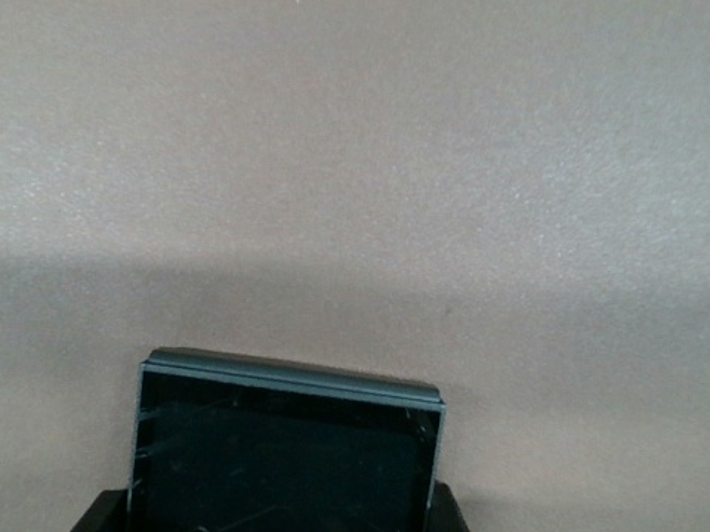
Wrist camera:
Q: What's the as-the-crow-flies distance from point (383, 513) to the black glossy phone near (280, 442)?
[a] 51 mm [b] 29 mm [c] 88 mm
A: b
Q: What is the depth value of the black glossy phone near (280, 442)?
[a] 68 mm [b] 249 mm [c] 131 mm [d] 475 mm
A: c
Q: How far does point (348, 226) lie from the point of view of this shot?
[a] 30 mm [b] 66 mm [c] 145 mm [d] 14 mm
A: c
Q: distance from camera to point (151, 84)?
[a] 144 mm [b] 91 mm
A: a
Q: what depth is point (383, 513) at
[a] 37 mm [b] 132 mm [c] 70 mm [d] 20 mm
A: b
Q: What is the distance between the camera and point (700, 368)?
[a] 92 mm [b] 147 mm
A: b
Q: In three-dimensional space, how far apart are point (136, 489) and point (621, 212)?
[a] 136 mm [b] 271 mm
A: a
